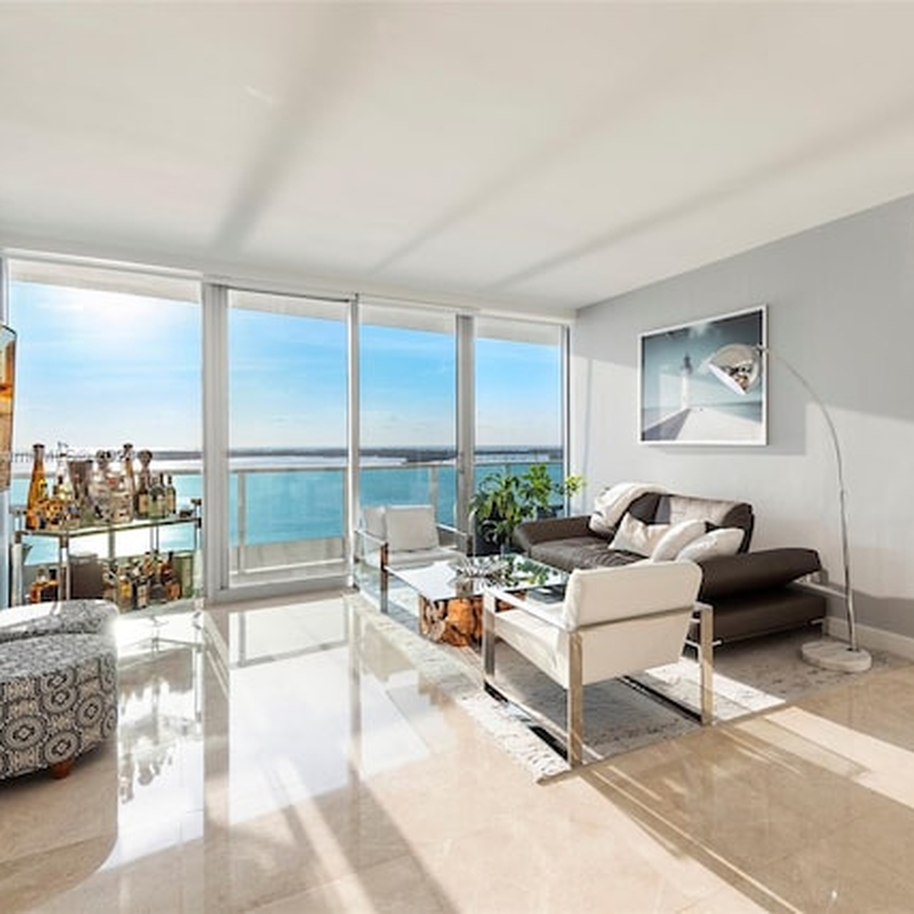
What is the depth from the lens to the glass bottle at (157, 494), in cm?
393.9
